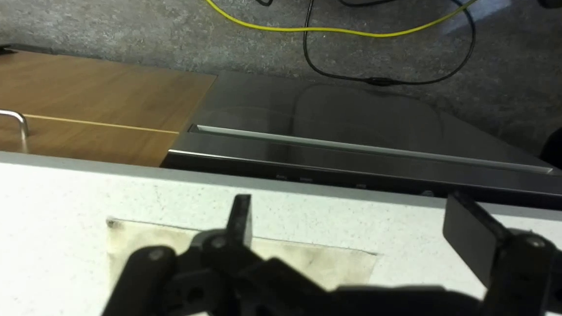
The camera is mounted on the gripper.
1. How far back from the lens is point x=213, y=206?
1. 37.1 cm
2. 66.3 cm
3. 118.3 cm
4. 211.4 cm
1.
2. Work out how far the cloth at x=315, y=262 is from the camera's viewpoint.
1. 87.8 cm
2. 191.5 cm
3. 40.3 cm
3.
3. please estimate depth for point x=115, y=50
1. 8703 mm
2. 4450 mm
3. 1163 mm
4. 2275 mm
3.
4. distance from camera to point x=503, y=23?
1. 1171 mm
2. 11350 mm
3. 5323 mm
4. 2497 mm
1.
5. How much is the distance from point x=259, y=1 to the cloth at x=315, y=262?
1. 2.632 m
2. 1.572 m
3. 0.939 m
3.
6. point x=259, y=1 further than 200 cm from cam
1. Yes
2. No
2.
